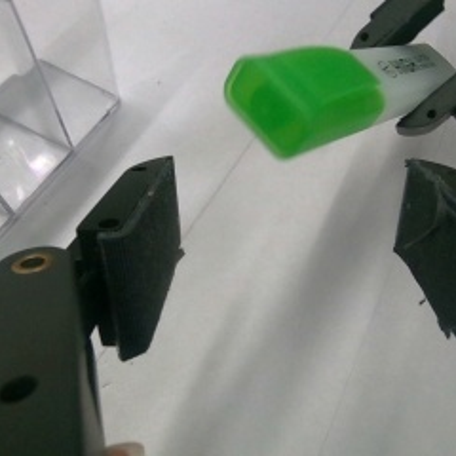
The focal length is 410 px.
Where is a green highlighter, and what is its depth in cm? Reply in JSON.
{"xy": [308, 94], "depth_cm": 9.8}
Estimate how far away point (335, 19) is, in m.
0.282
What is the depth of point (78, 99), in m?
0.189
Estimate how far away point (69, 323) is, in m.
0.061
